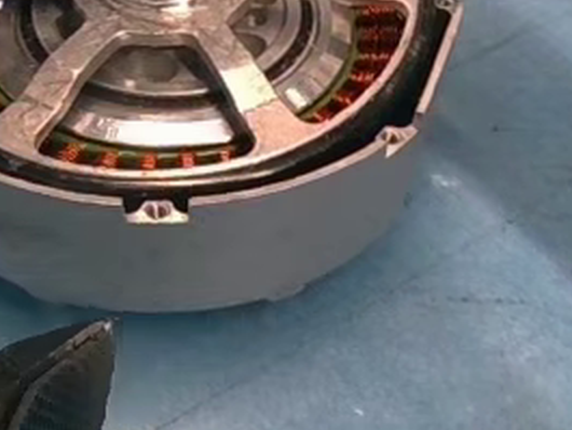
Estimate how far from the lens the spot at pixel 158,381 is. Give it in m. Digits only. 0.136
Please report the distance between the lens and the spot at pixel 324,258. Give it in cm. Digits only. 13.5
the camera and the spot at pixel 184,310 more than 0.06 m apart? Yes
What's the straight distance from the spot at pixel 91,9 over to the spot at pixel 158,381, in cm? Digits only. 6.0
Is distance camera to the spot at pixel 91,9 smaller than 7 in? Yes
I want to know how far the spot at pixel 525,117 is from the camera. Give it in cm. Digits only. 18.3
